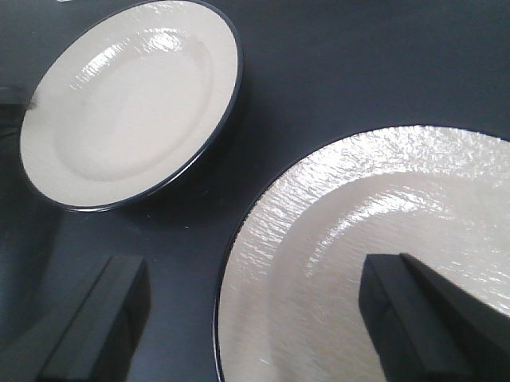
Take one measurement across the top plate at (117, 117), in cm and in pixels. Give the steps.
True span ~ 20.5 cm
Opposite edges: (42, 193), (220, 14)
Span in the image = sqrt((220 - 42)**2 + (193 - 14)**2) = 252 px
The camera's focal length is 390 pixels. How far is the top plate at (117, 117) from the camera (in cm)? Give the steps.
Distance from the camera = focal length * true span / span in the image = 390 * 20.5 / 252 = 31.7 cm
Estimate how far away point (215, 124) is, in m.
0.288
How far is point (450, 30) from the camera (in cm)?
33.5
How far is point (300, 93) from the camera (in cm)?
35.3
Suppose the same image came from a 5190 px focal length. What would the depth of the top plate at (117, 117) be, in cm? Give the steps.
Distance from the camera = focal length * true span / span in the image = 5190 * 20.5 / 252 = 422.2 cm
